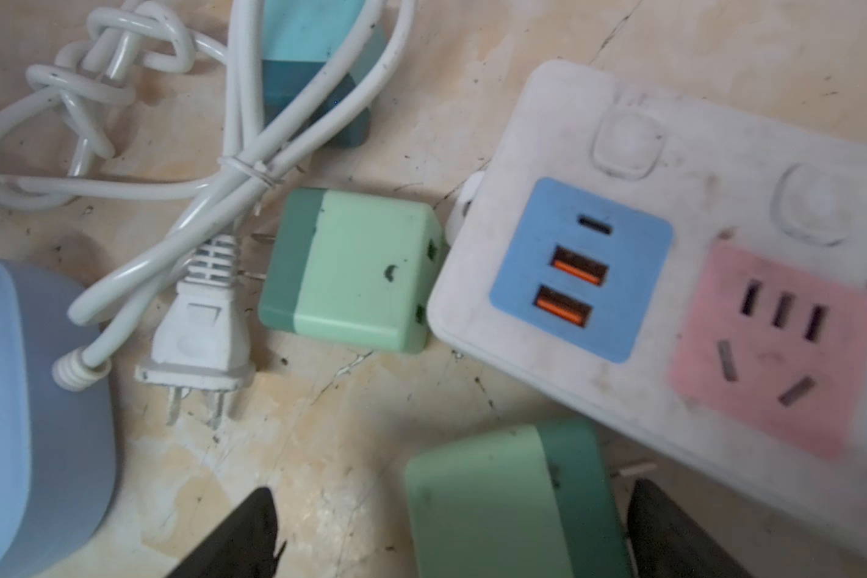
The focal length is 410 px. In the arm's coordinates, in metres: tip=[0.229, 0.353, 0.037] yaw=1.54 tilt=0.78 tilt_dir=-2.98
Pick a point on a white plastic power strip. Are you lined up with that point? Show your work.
White plastic power strip: pixel (551, 111)
Spot straight below the gripper: (443, 511)
Gap right in the image ≈ 0.031 m
Gap up in the image ≈ 0.091 m
Image right, in the arm's axes = (cos(yaw), sin(yaw)) = (cos(1.54), sin(1.54)) = (0.031, 1.000)
Image up, in the arm's axes = (-sin(yaw), cos(yaw)) = (-1.000, 0.031)
Move = gap right × image right + gap up × image up = 0.031 × (0.031, 1.000) + 0.091 × (-1.000, 0.031) = (-0.090, 0.034) m
New position = tip + move = (0.229, 0.353) + (-0.090, 0.034) = (0.139, 0.387) m
Length of the move = √((-0.090)² + 0.034²) = 0.096 m
Lined up (within 0.02 m)? 0.096 ≥ 0.02, so no
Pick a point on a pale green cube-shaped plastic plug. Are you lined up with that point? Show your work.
Pale green cube-shaped plastic plug: pixel (513, 531)
Spot straight below the gripper: (443, 511)
Gap right in the image ≈ 0.016 m
Gap up in the image ≈ -0.003 m
Image right, in the arm's axes = (cos(yaw), sin(yaw)) = (cos(1.54), sin(1.54)) = (0.031, 1.000)
Image up, in the arm's axes = (-sin(yaw), cos(yaw)) = (-1.000, 0.031)
Move = gap right × image right + gap up × image up = 0.016 × (0.031, 1.000) + (-0.003) × (-1.000, 0.031) = (0.003, 0.016) m
New position = tip + move = (0.229, 0.353) + (0.003, 0.016) = (0.232, 0.369) m
Length of the move = √(0.003² + 0.016²) = 0.016 m
Lined up (within 0.02 m)? 0.016 < 0.02, so yes
